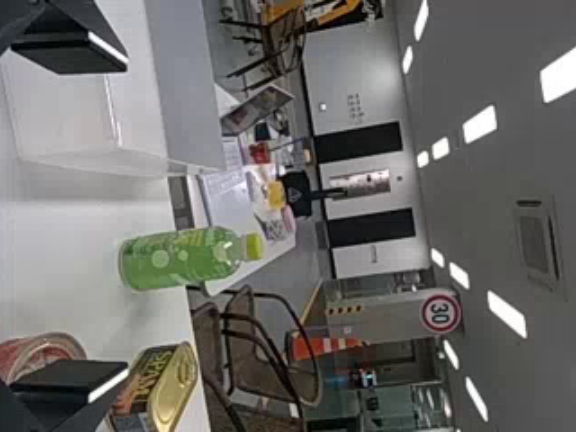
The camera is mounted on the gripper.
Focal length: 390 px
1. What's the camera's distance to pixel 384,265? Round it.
307 in
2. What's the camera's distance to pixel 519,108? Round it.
136 in
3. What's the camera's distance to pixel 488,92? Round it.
160 in
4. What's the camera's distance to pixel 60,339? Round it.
12 in
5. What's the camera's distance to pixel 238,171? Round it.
49 in
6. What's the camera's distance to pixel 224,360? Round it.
65 in
